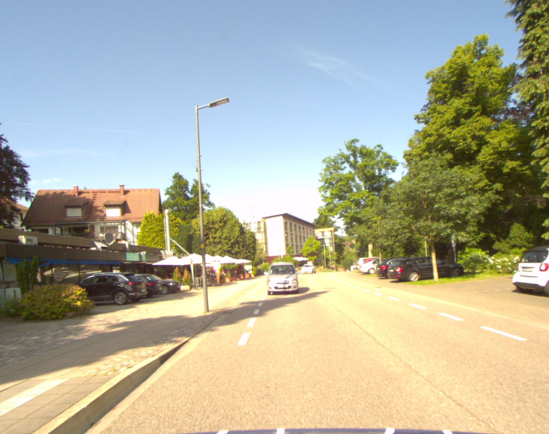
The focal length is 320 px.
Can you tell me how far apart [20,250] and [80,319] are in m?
6.72

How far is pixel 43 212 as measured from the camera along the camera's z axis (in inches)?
1928

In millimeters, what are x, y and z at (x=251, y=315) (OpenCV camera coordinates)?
(-772, 3320, 10571)

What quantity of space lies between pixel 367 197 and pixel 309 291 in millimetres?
27581

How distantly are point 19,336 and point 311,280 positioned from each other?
69.8ft

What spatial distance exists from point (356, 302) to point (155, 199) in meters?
48.9

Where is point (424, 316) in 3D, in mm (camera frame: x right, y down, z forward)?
(4279, 2834, 8823)

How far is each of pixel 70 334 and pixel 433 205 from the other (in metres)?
16.9

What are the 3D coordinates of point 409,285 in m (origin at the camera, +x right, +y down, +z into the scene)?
(7.44, 3.82, 17.35)

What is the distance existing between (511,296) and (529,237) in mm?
23055

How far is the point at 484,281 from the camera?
15666 millimetres

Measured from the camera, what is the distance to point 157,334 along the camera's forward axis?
8.12 meters

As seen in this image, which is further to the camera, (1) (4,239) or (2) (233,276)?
(2) (233,276)

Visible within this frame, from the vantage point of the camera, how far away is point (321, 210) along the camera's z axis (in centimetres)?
4893

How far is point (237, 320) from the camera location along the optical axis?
9.72 metres

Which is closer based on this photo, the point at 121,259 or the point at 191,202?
the point at 121,259

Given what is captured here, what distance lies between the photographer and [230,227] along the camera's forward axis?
4637 centimetres

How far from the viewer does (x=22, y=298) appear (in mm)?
10346

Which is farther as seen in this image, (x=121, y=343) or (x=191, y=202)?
(x=191, y=202)

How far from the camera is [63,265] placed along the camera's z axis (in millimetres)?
17568

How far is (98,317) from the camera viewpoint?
37.3 feet

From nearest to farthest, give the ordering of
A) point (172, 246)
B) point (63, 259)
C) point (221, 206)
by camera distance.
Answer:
point (63, 259), point (172, 246), point (221, 206)

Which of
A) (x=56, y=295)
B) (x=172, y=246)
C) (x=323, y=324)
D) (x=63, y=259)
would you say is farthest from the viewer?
(x=172, y=246)
